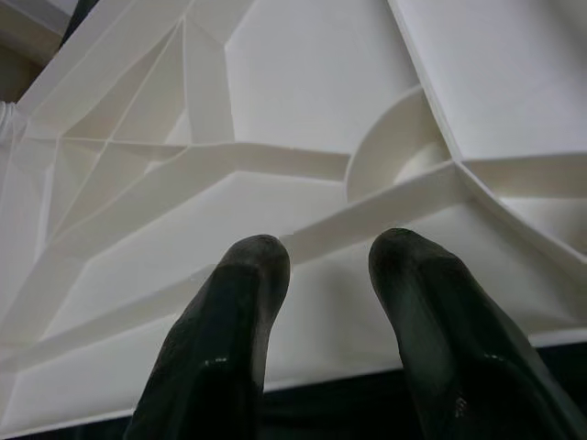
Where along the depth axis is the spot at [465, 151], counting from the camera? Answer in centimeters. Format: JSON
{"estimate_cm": 11.1}
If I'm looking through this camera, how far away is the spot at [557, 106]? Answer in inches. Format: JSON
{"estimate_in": 4.1}
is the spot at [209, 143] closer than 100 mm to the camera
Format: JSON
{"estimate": false}
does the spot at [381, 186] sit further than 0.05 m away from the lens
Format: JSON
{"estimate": true}
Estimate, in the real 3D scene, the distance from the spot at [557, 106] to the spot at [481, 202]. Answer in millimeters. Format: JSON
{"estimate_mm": 32}
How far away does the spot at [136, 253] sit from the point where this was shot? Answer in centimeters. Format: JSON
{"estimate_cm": 20.7}
